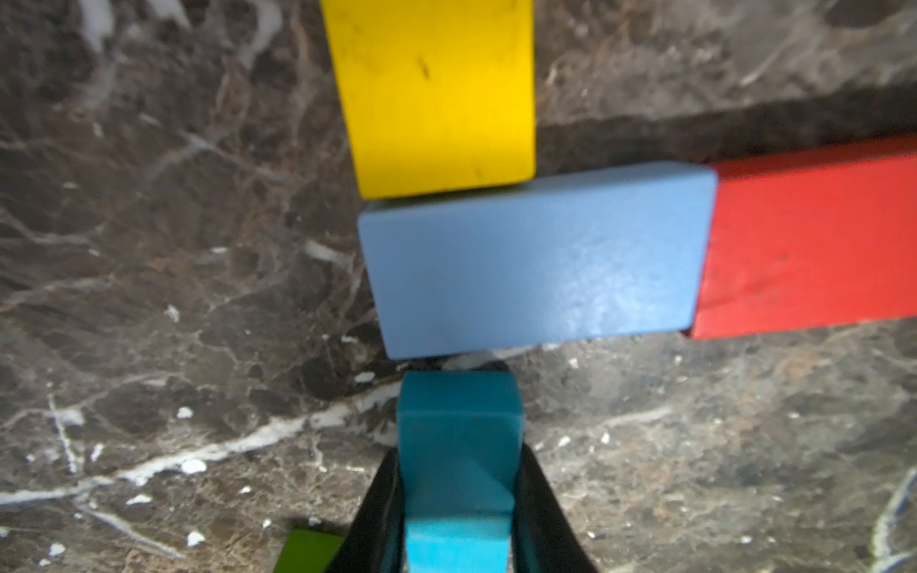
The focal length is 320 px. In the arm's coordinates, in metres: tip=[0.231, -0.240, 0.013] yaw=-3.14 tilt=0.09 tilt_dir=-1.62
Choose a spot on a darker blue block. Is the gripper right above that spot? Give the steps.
Darker blue block: pixel (458, 426)
Spot straight below the gripper: (451, 460)
Error right in the image ≈ 0.002 m
Error up in the image ≈ 0.025 m
Image right, in the arm's axes = (cos(yaw), sin(yaw)) = (cos(-3.14), sin(-3.14)) = (-1.000, -0.002)
Image up, in the arm's axes = (-sin(yaw), cos(yaw)) = (0.002, -1.000)
Move = error right · image right + error up · image up = 0.002 · (-1.000, -0.002) + 0.025 · (0.002, -1.000) = (-0.002, -0.025) m
Goal = tip + move = (0.231, -0.240) + (-0.002, -0.025) = (0.229, -0.265) m
Distance to move = √((-0.002)² + (-0.025)²) = 0.025 m
Lined up (within 0.02 m)? 0.025 ≥ 0.02, so no
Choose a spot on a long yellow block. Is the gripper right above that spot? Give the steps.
Long yellow block: pixel (431, 89)
Spot straight below the gripper: (451, 460)
Error right in the image ≈ -0.003 m
Error up in the image ≈ 0.088 m
Image right, in the arm's axes = (cos(yaw), sin(yaw)) = (cos(-3.14), sin(-3.14)) = (-1.000, -0.002)
Image up, in the arm's axes = (-sin(yaw), cos(yaw)) = (0.002, -1.000)
Move = error right · image right + error up · image up = -0.003 · (-1.000, -0.002) + 0.088 · (0.002, -1.000) = (0.003, -0.088) m
Goal = tip + move = (0.231, -0.240) + (0.003, -0.088) = (0.234, -0.328) m
Distance to move = √(0.003² + (-0.088)²) = 0.088 m
Lined up (within 0.02 m)? 0.088 ≥ 0.02, so no
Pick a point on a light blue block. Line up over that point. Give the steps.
Light blue block: pixel (537, 259)
Spot straight below the gripper: (451, 460)
Error right in the image ≈ 0.015 m
Error up in the image ≈ 0.064 m
Image right, in the arm's axes = (cos(yaw), sin(yaw)) = (cos(-3.14), sin(-3.14)) = (-1.000, -0.002)
Image up, in the arm's axes = (-sin(yaw), cos(yaw)) = (0.002, -1.000)
Move = error right · image right + error up · image up = 0.015 · (-1.000, -0.002) + 0.064 · (0.002, -1.000) = (-0.015, -0.064) m
Goal = tip + move = (0.231, -0.240) + (-0.015, -0.064) = (0.216, -0.304) m
Distance to move = √((-0.015)² + (-0.064)²) = 0.066 m
Lined up before the move (within 0.02 m)? 0.066 ≥ 0.02, so no
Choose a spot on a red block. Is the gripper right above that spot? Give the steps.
Red block: pixel (815, 242)
Spot straight below the gripper: (451, 460)
Error right in the image ≈ 0.061 m
Error up in the image ≈ 0.067 m
Image right, in the arm's axes = (cos(yaw), sin(yaw)) = (cos(-3.14), sin(-3.14)) = (-1.000, -0.002)
Image up, in the arm's axes = (-sin(yaw), cos(yaw)) = (0.002, -1.000)
Move = error right · image right + error up · image up = 0.061 · (-1.000, -0.002) + 0.067 · (0.002, -1.000) = (-0.061, -0.067) m
Goal = tip + move = (0.231, -0.240) + (-0.061, -0.067) = (0.170, -0.307) m
Distance to move = √((-0.061)² + (-0.067)²) = 0.091 m
Lined up (within 0.02 m)? 0.091 ≥ 0.02, so no
